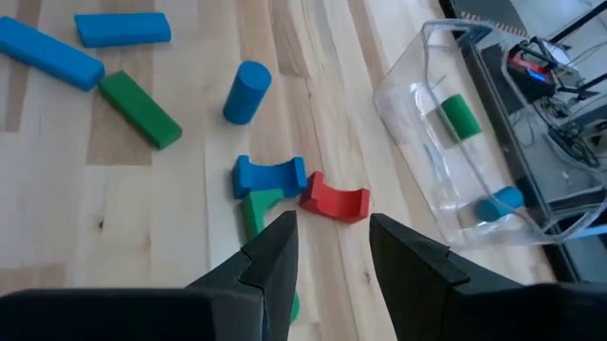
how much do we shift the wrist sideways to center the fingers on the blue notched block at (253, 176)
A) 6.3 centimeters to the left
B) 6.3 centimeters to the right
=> A
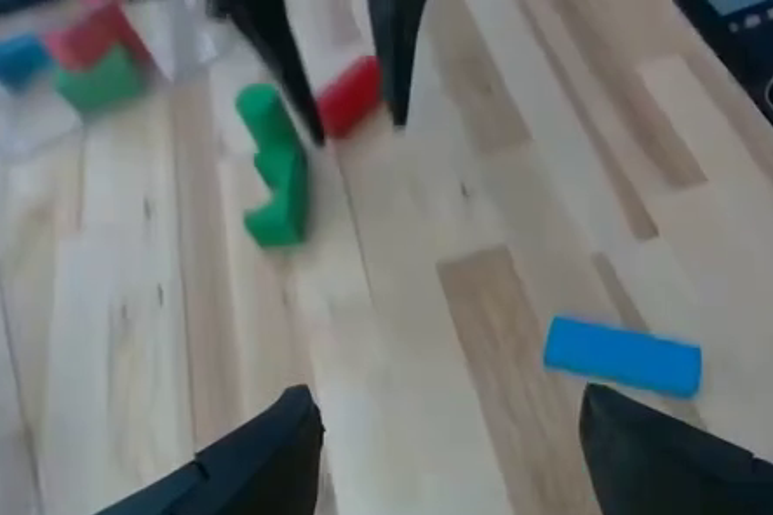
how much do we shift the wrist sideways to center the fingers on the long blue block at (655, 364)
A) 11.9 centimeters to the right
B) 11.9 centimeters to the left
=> A
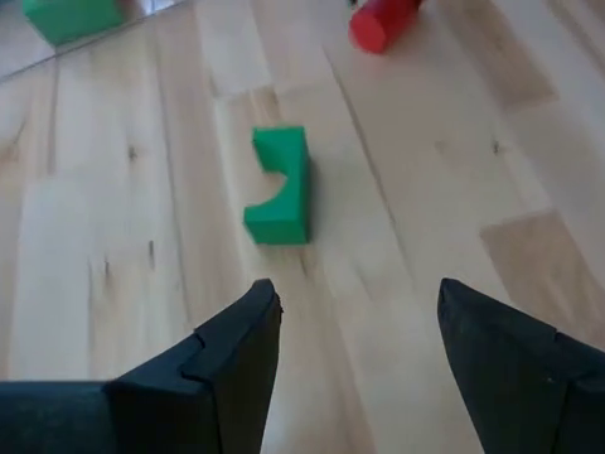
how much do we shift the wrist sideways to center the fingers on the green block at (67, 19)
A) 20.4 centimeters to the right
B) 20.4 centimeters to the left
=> B
